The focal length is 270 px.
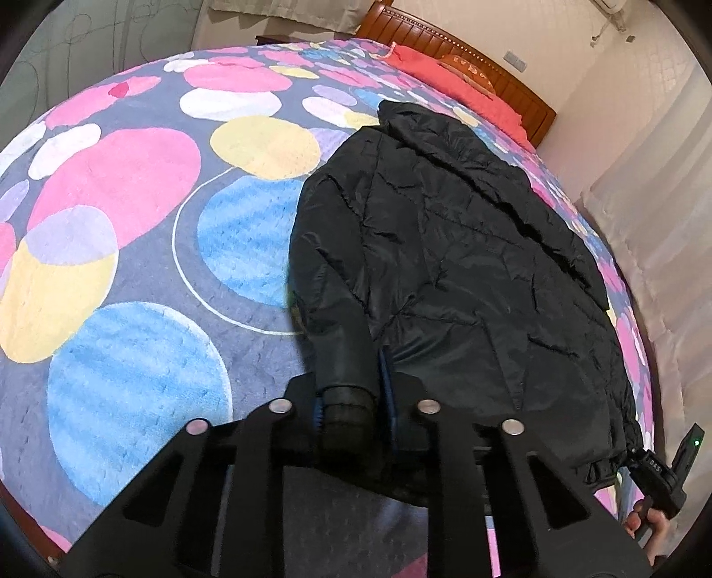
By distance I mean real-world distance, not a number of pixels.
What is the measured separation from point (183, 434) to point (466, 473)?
75 millimetres

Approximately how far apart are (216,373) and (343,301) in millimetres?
65

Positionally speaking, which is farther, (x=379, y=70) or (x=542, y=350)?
(x=379, y=70)

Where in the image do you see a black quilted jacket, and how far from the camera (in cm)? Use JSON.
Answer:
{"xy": [450, 248], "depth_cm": 21.1}

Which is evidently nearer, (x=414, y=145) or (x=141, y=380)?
(x=141, y=380)

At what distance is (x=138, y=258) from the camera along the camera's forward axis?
10.9cm

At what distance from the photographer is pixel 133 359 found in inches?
3.37

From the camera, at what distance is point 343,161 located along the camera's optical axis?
0.201 meters

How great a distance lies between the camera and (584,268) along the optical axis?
34.4 cm

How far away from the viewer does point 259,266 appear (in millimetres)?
140

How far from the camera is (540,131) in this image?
138.7 centimetres

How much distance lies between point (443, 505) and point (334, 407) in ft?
0.179

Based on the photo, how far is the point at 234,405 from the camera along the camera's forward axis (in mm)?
98

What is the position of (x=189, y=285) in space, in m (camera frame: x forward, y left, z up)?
(0.116, 0.082, 0.001)

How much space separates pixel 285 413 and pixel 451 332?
0.117 metres

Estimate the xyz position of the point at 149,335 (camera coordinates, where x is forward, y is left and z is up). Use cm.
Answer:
(9.5, 9.2, -2.1)

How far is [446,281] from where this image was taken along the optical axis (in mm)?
185

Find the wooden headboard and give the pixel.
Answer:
(470, 54)

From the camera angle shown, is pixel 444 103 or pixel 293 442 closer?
pixel 293 442
